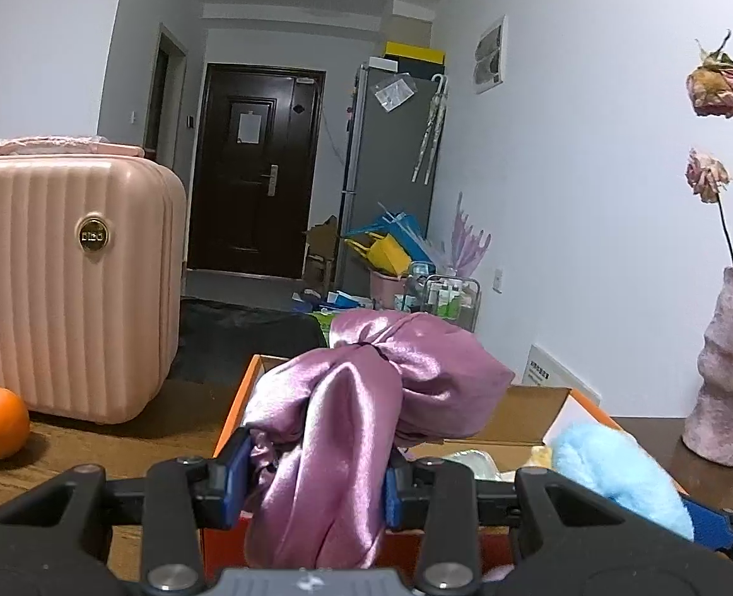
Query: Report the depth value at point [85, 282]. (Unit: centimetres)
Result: 32.2
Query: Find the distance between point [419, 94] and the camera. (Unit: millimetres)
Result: 2800
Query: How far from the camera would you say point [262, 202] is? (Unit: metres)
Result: 4.569
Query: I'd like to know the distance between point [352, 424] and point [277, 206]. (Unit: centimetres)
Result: 466.5
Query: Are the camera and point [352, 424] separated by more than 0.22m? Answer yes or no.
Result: No
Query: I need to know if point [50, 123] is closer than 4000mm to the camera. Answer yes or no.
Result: Yes
